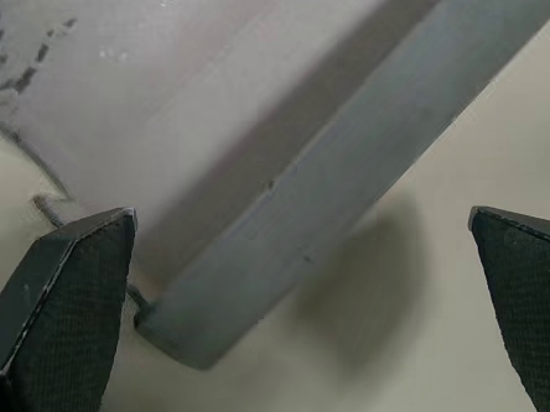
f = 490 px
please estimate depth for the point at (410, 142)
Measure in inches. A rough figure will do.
4 inches.

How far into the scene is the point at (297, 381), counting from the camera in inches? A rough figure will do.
5 inches.

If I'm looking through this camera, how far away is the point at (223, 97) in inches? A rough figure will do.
5 inches.

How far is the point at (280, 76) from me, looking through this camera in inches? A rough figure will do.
5 inches.

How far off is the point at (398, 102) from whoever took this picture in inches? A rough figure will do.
4 inches.

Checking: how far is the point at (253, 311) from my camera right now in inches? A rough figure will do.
4 inches.

